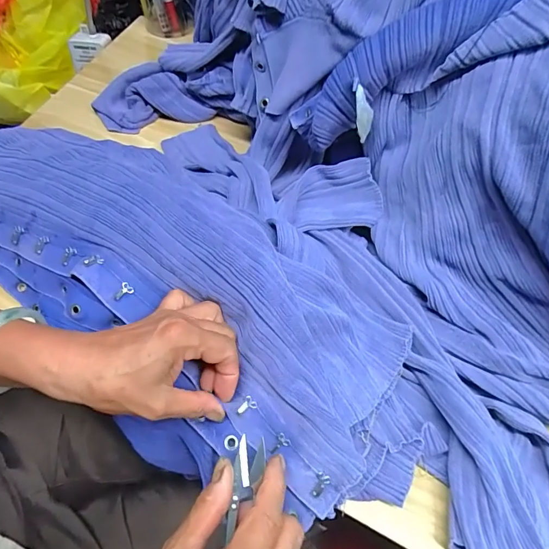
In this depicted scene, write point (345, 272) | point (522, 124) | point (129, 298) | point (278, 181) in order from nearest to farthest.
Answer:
point (522, 124) → point (129, 298) → point (345, 272) → point (278, 181)

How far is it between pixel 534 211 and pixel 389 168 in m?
0.118

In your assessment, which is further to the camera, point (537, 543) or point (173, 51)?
point (173, 51)

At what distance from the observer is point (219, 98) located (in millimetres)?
483

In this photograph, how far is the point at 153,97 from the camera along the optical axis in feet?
1.603

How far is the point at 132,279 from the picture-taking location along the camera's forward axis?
0.338 meters

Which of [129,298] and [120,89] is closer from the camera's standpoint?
[129,298]

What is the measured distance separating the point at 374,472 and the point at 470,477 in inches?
2.73

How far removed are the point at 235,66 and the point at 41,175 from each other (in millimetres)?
247

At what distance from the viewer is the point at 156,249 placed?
0.332 m

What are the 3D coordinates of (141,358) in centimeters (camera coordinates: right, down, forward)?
(-9.0, 5.5, 25.8)

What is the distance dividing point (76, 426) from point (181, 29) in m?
0.572

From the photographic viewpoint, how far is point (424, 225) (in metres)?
0.360

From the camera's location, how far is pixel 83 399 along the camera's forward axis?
0.254m

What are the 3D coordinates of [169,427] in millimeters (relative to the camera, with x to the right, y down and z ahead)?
(-88, 126, 322)

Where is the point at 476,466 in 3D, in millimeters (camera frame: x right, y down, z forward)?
(146, 142, 314)

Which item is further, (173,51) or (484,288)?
(173,51)

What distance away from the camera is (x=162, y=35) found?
582mm

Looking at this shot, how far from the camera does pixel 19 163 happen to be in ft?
1.300

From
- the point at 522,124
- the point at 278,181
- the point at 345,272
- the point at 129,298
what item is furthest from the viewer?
the point at 278,181

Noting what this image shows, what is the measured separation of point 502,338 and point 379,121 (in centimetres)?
20.7

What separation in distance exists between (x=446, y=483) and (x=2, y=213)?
18.38 inches

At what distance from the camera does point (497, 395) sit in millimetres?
350
